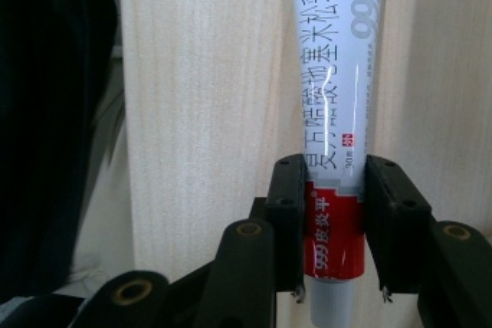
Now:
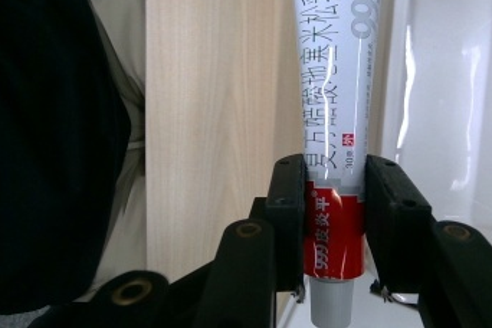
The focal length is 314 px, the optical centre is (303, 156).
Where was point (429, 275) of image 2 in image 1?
on the gripper
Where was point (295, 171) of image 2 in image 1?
on the gripper
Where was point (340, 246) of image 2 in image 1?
moved
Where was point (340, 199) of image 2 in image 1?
moved
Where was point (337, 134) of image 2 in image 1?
moved
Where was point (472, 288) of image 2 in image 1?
on the gripper
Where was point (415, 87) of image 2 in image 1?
out of view
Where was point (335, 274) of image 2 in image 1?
moved
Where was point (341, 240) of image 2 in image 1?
moved
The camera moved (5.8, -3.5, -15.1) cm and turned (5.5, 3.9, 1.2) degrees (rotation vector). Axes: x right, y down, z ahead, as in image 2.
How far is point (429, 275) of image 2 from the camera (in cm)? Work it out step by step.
Match in image 1: it moves with the camera, so can't triangulate
Depth by eye ≈ 7.1 cm
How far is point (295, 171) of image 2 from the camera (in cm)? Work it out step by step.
Match in image 1: it moves with the camera, so can't triangulate
Depth by eye ≈ 9.1 cm
